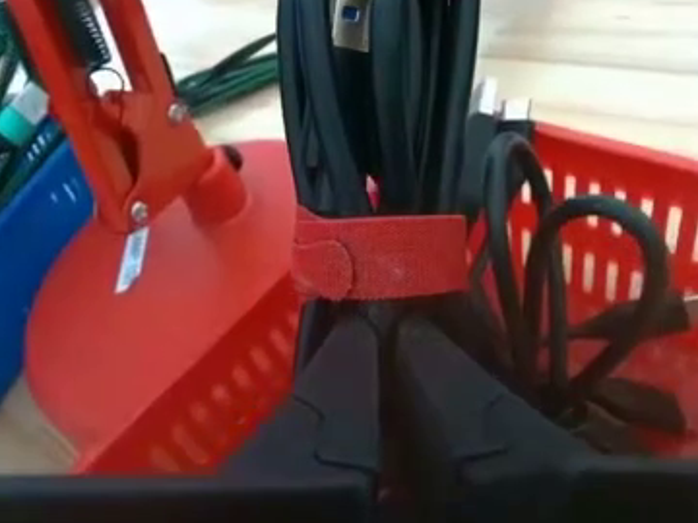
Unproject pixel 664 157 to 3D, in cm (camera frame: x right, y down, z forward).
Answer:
(7.7, -2.5, 15.6)

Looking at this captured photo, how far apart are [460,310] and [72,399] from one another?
0.150 metres

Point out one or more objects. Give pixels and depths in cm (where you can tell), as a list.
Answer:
- coiled black USB cable [390, 57]
- red strap [380, 250]: 10.2 cm

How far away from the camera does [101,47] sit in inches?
6.81

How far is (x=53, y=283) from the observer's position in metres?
0.251

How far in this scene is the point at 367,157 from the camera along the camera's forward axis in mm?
109

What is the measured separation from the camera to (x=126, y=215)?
0.199 metres

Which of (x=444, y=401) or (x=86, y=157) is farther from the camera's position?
(x=86, y=157)

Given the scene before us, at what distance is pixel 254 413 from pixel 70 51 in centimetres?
11.3

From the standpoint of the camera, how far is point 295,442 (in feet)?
0.210

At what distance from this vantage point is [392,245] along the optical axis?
0.336ft

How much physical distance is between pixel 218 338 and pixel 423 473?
0.095 m

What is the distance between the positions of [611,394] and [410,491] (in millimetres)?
92

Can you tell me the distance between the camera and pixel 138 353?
0.211 m

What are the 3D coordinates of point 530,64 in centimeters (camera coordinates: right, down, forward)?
(8.7, -9.5, 30.3)

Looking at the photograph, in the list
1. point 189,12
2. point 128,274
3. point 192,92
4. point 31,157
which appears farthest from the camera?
point 189,12

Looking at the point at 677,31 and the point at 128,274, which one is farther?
the point at 677,31

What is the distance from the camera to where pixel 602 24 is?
0.309 meters
